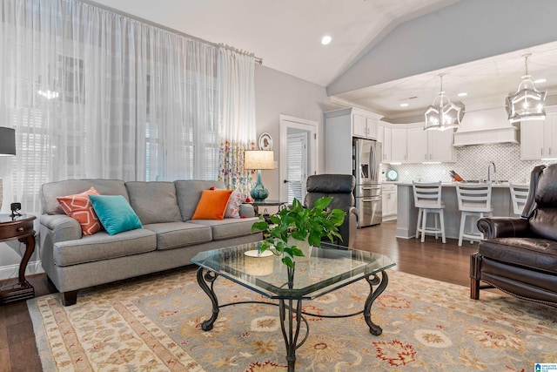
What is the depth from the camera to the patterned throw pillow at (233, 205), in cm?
377.1
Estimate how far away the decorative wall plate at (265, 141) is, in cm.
519.5
